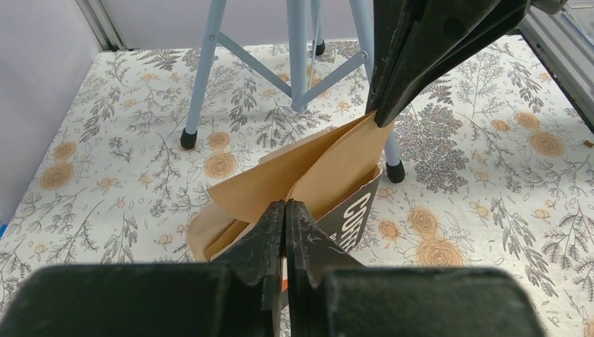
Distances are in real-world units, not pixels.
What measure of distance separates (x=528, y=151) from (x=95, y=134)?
21.98 inches

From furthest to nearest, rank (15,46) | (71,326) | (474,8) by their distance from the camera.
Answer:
(15,46), (474,8), (71,326)

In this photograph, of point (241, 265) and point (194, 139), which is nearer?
point (241, 265)

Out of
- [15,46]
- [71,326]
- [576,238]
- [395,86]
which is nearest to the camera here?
[71,326]

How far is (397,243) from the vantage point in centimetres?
34.2

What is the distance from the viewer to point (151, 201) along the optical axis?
0.38m

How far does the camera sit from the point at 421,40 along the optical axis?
120mm

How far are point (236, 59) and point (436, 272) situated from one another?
53.8cm

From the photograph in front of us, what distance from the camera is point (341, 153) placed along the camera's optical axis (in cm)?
17.1

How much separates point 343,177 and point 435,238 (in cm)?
19.7

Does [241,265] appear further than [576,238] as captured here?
No

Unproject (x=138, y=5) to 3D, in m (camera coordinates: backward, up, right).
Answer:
(-0.554, 0.277, -0.270)

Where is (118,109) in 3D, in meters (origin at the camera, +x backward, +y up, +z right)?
(-0.468, 0.084, -0.256)

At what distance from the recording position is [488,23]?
0.13 metres

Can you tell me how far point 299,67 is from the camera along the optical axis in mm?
370

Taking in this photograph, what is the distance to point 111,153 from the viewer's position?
42.2 cm

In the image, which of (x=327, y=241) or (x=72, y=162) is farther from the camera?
(x=72, y=162)

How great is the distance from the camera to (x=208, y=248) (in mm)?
236

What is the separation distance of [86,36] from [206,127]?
0.29 metres

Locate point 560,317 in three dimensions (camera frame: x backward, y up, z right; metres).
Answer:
(-0.297, -0.133, 0.236)

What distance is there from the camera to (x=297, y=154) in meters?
0.16

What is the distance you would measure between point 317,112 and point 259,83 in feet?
0.34

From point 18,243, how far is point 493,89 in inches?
24.52
